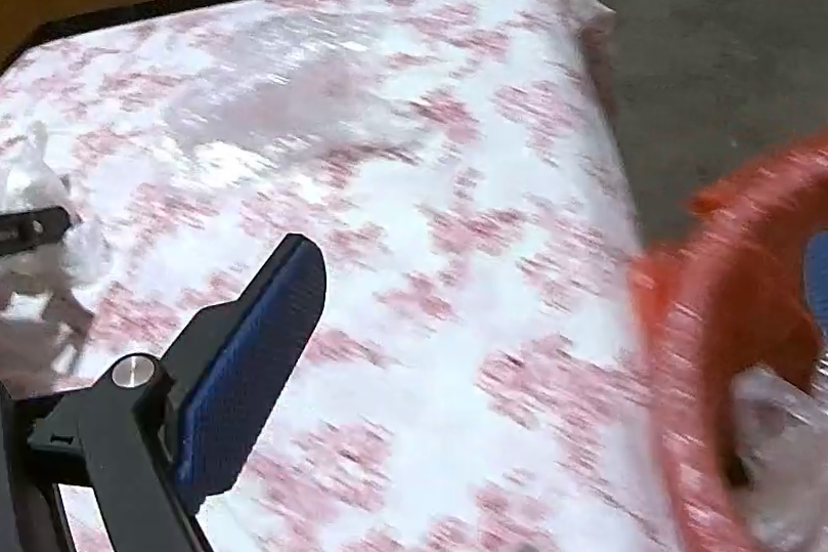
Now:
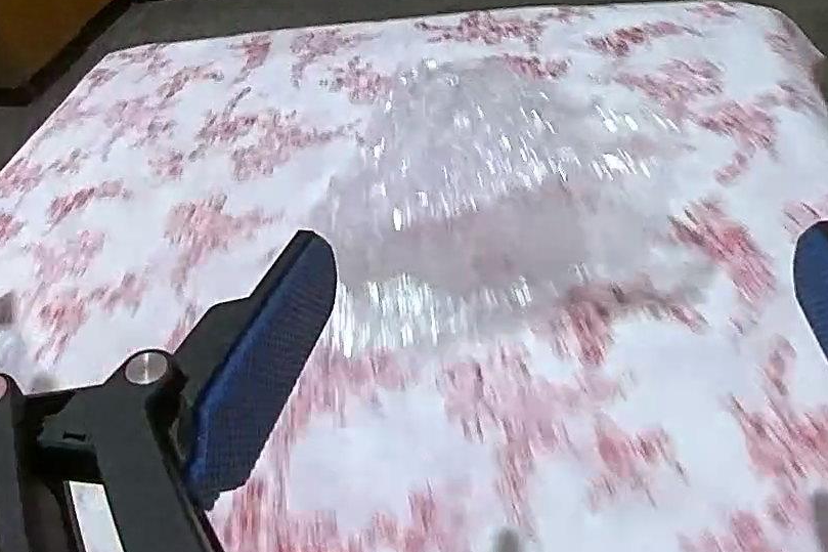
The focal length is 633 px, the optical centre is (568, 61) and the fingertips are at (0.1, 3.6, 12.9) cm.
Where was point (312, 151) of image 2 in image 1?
[180, 90]
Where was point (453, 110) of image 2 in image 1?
[267, 43]
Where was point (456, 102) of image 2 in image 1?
[269, 38]
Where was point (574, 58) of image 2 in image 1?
[370, 11]
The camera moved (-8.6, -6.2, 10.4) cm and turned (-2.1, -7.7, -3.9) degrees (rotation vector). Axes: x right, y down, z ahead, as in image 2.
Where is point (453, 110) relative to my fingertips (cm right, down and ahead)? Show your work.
In image 1: (267, 43)
Lens distortion: large, but it mostly cancels out here
With the camera's turn undone = (267, 43) rotated by (2.1, 7.7, 3.9) degrees = (368, 5)
Disparity in y = 5 - 110 = -105 px
Pixels from centre = 5 - 61 = -56 px
Depth = (focal length * move down - pixels from centre * move ahead) / disparity = (633 * (-6.2) - (-56) * 10.4) / (-105) = (-3924.6 - (-582.4)) / (-105) = -3342.2 / (-105) = 31.8 cm
Right of the camera = (x - centre x) * depth / focal length = (453 - 568) * 31.8 / 633 = -5.8 cm
Down from the camera = (y - centre y) * depth / focal length = (110 - 61) * 31.8 / 633 = 2.5 cm
Offset = (right, down, depth) - fingertips = (-5.8, 2.5, 31.8) - (0.1, 3.6, 12.9) = (-5.9, -1.1, 18.9) cm
Between the fingers? no
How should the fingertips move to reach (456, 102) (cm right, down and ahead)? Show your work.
In image 1: (269, 38)
Lens distortion: large, but it mostly cancels out here
With the camera's turn undone = (269, 38) rotated by (2.1, 7.7, 3.9) degrees = (370, 0)
Disparity in y = 0 - 102 = -102 px
Pixels from centre = 0 - 61 = -61 px
Depth = (focal length * move down - pixels from centre * move ahead) / disparity = (633 * (-6.2) - (-61) * 10.4) / (-102) = (-3924.6 - (-634.4)) / (-102) = -3290.2 / (-102) = 32.3 cm
Right of the camera = (x - centre x) * depth / focal length = (456 - 568) * 32.3 / 633 = -5.7 cm
Down from the camera = (y - centre y) * depth / focal length = (102 - 61) * 32.3 / 633 = 2.1 cm
Offset = (right, down, depth) - fingertips = (-5.7, 2.1, 32.3) - (0.1, 3.6, 12.9) = (-5.8, -1.5, 19.4) cm
Between the fingers? no
